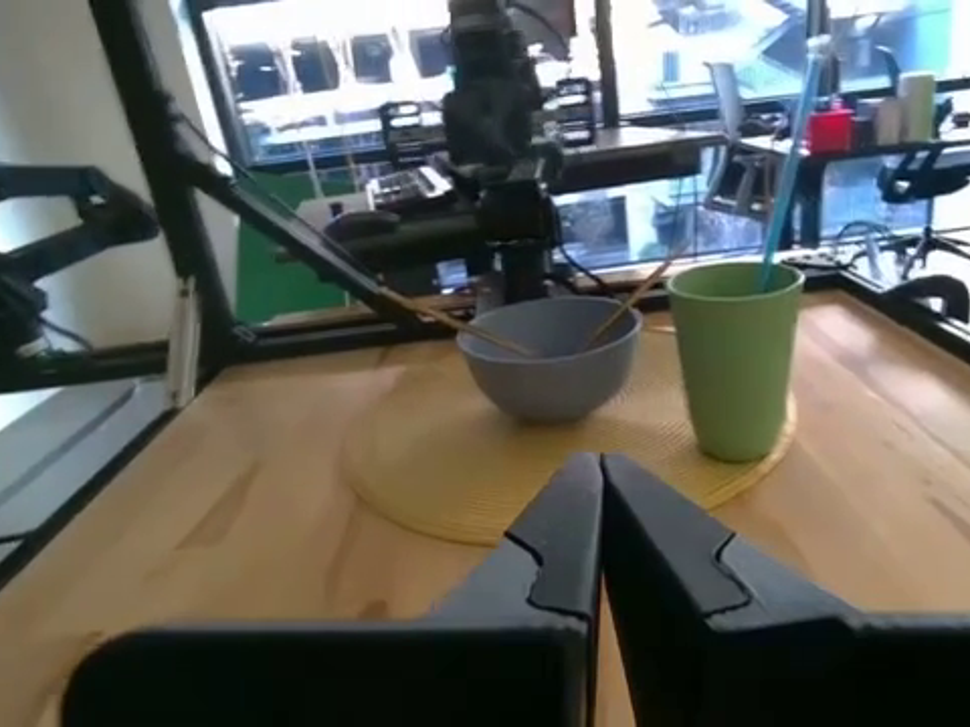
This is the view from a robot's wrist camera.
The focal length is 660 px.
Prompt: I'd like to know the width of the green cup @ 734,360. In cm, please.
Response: 6.9 centimetres or so.

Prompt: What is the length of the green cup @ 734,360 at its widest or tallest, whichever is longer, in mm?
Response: 138 millimetres.

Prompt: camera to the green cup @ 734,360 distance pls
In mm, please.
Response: About 408 millimetres from the camera.

